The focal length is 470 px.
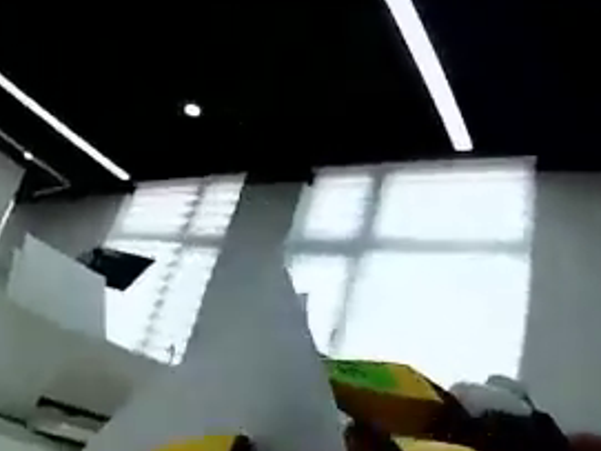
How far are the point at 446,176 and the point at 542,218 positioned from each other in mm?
754

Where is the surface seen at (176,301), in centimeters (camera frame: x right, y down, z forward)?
(-103.9, 63.0, 377.7)

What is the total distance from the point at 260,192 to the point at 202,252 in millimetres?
722

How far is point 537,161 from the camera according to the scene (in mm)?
2752

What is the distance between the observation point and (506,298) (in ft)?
7.988

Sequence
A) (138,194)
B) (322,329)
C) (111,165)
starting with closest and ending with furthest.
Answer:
(322,329)
(111,165)
(138,194)

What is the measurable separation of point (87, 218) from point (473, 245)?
4.389 metres

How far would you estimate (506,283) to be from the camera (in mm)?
2474

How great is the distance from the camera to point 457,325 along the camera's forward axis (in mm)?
2516

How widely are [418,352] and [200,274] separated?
1.969m

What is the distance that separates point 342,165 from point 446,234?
42.79 inches

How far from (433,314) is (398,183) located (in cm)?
103.0

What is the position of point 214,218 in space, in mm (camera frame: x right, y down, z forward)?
(-757, -58, 4043)

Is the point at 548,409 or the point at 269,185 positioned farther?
the point at 269,185

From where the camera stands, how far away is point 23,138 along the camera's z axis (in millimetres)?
4770

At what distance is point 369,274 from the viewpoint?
2999 mm

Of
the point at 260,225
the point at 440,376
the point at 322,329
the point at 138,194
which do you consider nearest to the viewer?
the point at 440,376

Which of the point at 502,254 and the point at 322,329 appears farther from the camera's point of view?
the point at 322,329

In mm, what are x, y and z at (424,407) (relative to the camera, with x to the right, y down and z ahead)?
(43, 64, 151)

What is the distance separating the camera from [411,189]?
3161 millimetres

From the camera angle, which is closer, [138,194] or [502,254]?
[502,254]

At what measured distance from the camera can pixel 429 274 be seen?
2.770m

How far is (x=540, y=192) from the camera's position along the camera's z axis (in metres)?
2.638
